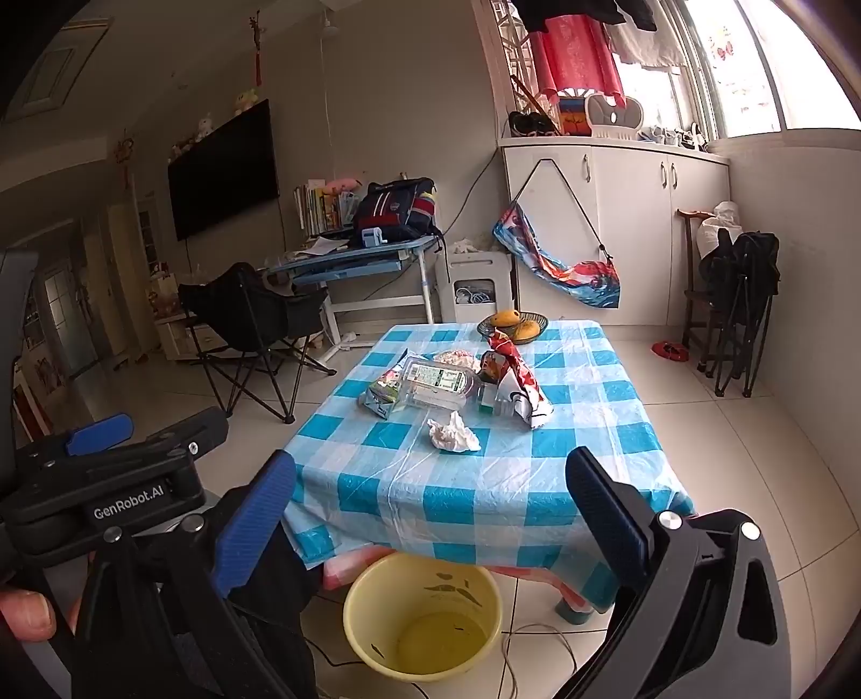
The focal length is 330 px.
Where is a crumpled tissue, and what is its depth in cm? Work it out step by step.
Position in the image: (454, 433)
Opposite edges: (431, 442), (470, 429)
Size in the image = sqrt((470 - 431)**2 + (442 - 429)**2) = 41 px
Actual size ~ 5.1 cm
Distance = focal length * actual size / size in the image = 330 * 5.1 / 41 = 41.0 cm
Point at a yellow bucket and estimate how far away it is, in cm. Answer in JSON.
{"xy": [423, 619], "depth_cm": 51.7}
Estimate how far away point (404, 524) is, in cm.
36.0
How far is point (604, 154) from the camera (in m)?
1.103
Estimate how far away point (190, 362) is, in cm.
218.3
